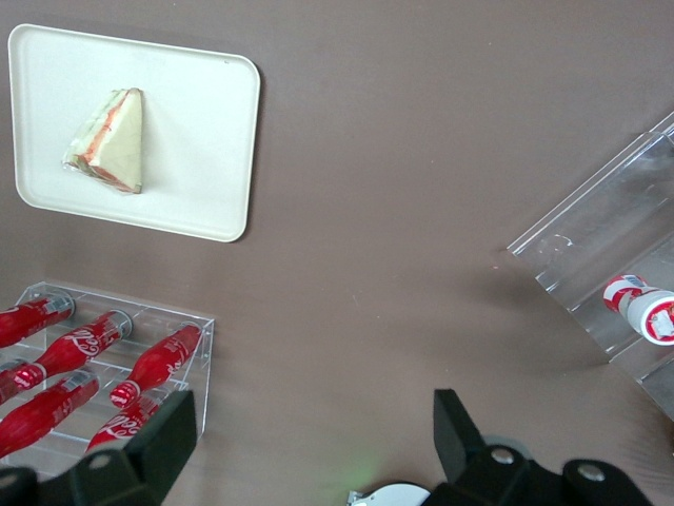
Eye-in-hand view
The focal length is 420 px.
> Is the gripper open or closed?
It's open.
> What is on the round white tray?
The tray is rectangular; it holds a sandwich.
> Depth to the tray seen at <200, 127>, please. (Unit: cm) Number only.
58.6
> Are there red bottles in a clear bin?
Yes, on the left.
